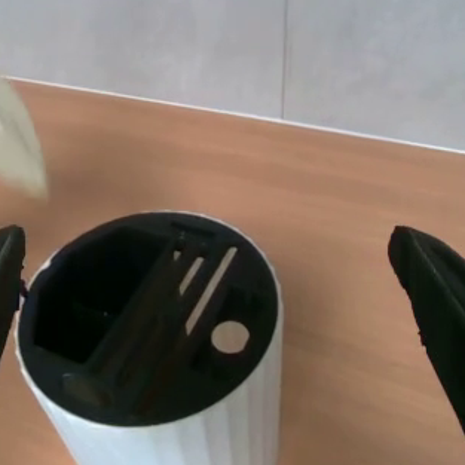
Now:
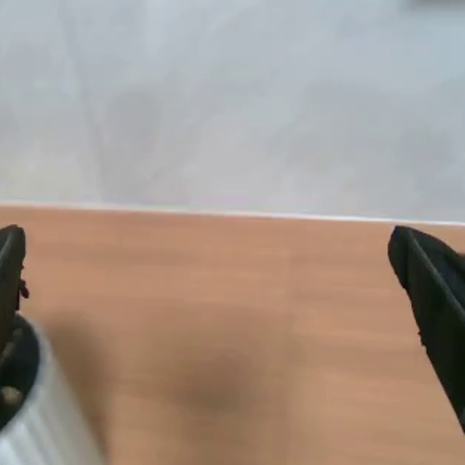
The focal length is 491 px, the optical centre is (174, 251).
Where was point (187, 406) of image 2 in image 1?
[374, 364]
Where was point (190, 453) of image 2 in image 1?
[376, 422]
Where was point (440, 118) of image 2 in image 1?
out of view
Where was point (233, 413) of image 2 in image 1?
[434, 386]
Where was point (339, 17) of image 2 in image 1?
out of view
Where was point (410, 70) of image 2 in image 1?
out of view
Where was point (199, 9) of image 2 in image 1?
out of view
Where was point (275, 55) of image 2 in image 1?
out of view
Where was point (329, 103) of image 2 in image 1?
out of view
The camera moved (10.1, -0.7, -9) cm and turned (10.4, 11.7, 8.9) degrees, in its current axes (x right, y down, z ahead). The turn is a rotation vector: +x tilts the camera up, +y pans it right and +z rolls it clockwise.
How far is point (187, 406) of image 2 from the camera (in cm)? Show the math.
Match in image 1: (374, 364)
Lens distortion: small
Without the rotation = (374, 364) rotated by (-10.4, -11.7, -8.9) degrees = (294, 427)
Disparity in x = 294 − 187 = 107 px
Pixels from centre = 294 − 174 = 120 px
Depth = (focal length × move right − pixels from centre × move ahead) ÷ disparity = (491 × 10.1 − 120 × (-9)) ÷ 107 = (4959.1 − (-1080)) ÷ 107 = 6039.1 ÷ 107 = 56.4 cm
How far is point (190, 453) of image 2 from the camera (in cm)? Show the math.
Match in image 1: (376, 422)
Lens distortion: small
Without the rotation = (376, 422) rotated by (-10.4, -11.7, -8.9) degrees = (308, 487)
Disparity in x = 308 − 190 = 118 px
Pixels from centre = 308 − 174 = 134 px
Depth = (focal length × move right − pixels from centre × move ahead) ÷ disparity = (491 × 10.1 − 134 × (-9)) ÷ 118 = (4959.1 − (-1206)) ÷ 118 = 6165.1 ÷ 118 = 52.2 cm
